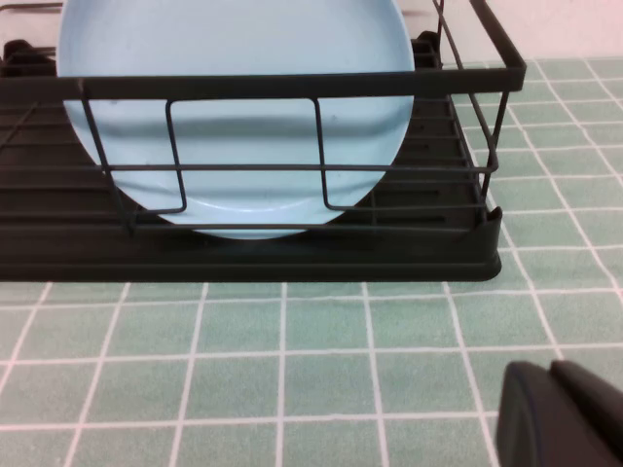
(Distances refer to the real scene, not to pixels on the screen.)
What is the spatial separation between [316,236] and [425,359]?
4.18 inches

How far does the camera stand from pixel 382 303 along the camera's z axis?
1.186 ft

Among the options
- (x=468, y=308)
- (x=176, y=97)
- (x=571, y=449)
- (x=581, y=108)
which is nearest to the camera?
(x=571, y=449)

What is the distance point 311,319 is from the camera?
0.353 metres

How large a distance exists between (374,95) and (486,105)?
0.296 m

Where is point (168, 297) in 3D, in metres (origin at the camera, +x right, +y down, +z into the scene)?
(-0.085, 0.036, 0.371)

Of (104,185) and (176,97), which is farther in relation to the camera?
(104,185)

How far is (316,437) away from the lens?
29.6cm

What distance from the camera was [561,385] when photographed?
0.100 m

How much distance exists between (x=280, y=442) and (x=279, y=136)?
0.179 m

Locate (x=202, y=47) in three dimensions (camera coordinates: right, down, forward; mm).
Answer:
(-57, -110, 337)

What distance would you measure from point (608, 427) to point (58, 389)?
29.9 centimetres

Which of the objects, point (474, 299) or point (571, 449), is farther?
point (474, 299)

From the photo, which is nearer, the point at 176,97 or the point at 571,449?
the point at 571,449

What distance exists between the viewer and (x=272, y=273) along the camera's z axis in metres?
0.372

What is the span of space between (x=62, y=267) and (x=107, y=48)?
142 mm

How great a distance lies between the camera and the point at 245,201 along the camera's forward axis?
38.7 cm

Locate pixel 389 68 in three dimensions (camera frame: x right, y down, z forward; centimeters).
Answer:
(4.9, -9.7, 33.3)

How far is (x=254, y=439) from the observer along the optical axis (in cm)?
29.6

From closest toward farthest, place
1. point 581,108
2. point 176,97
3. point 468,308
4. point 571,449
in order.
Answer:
point 571,449 < point 176,97 < point 468,308 < point 581,108

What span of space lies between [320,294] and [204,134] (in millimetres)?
122

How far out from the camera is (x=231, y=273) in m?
0.374

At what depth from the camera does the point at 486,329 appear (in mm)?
344
